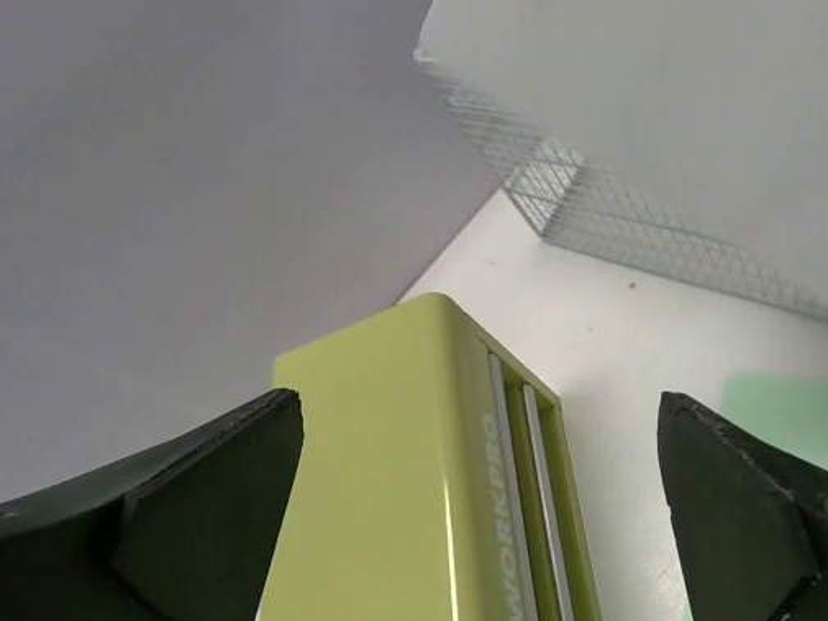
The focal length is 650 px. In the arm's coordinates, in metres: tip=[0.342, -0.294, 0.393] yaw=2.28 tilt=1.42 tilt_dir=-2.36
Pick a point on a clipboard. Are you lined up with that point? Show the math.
Clipboard: pixel (774, 117)
Spot straight below the gripper: (723, 602)
Offset right in the image ≈ 0.086 m
Offset up in the image ≈ 0.142 m
Image right, in the arm's axes = (cos(yaw), sin(yaw)) = (cos(2.28), sin(2.28)) = (-0.651, 0.759)
Image up, in the arm's axes = (-sin(yaw), cos(yaw)) = (-0.759, -0.651)
Move = offset right · image right + offset up · image up = 0.086 · (-0.651, 0.759) + 0.142 · (-0.759, -0.651) = (-0.164, -0.027) m
Goal = tip + move = (0.342, -0.294) + (-0.164, -0.027) = (0.178, -0.321) m
Distance to move = √((-0.164)² + (-0.027)²) = 0.166 m
Lined up (within 0.02 m)? 0.166 ≥ 0.02, so no
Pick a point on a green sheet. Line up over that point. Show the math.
Green sheet: pixel (807, 428)
Spot straight below the gripper: (723, 602)
Offset right in the image ≈ 0.079 m
Offset up in the image ≈ 0.115 m
Image right, in the arm's axes = (cos(yaw), sin(yaw)) = (cos(2.28), sin(2.28)) = (-0.651, 0.759)
Image up, in the arm's axes = (-sin(yaw), cos(yaw)) = (-0.759, -0.651)
Move = offset right · image right + offset up · image up = 0.079 · (-0.651, 0.759) + 0.115 · (-0.759, -0.651) = (-0.139, -0.015) m
Goal = tip + move = (0.342, -0.294) + (-0.139, -0.015) = (0.203, -0.309) m
Distance to move = √((-0.139)² + (-0.015)²) = 0.140 m
Lined up before the move (within 0.02 m)? 0.140 ≥ 0.02, so no
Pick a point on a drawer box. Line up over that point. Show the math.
Drawer box: pixel (405, 543)
Spot straight below the gripper: (723, 602)
Offset right in the image ≈ -0.136 m
Offset up in the image ≈ 0.015 m
Image right, in the arm's axes = (cos(yaw), sin(yaw)) = (cos(2.28), sin(2.28)) = (-0.651, 0.759)
Image up, in the arm's axes = (-sin(yaw), cos(yaw)) = (-0.759, -0.651)
Move = offset right · image right + offset up · image up = -0.136 · (-0.651, 0.759) + 0.015 · (-0.759, -0.651) = (0.077, -0.113) m
Goal = tip + move = (0.342, -0.294) + (0.077, -0.113) = (0.419, -0.407) m
Distance to move = √(0.077² + (-0.113)²) = 0.137 m
Lined up before the move (within 0.02 m)? 0.137 ≥ 0.02, so no
